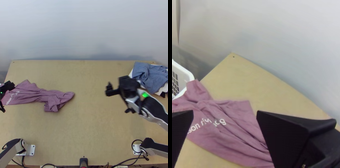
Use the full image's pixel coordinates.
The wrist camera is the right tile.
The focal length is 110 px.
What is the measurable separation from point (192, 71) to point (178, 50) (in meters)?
0.193

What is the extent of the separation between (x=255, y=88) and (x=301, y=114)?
0.760 ft

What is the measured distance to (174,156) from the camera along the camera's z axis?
4.8 centimetres

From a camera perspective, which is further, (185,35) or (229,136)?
(185,35)

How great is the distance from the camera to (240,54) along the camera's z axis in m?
0.487

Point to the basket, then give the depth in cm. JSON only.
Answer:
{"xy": [175, 67], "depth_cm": 32.1}

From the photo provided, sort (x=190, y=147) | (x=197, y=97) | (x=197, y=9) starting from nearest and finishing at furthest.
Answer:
1. (x=190, y=147)
2. (x=197, y=97)
3. (x=197, y=9)

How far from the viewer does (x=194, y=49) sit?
21.20 inches

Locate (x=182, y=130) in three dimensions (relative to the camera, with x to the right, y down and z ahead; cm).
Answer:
(-5.7, 3.9, 6.6)

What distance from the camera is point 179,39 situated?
1.700 feet

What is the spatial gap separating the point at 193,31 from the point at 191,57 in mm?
200

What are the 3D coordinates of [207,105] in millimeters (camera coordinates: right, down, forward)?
(-126, 57, 259)

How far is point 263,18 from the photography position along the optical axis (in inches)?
14.03

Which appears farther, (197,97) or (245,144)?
(197,97)

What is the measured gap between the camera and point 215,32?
1.444 feet

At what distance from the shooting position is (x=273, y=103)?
39.1 cm

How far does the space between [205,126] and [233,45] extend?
372 millimetres

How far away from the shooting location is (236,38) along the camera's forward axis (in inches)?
17.30
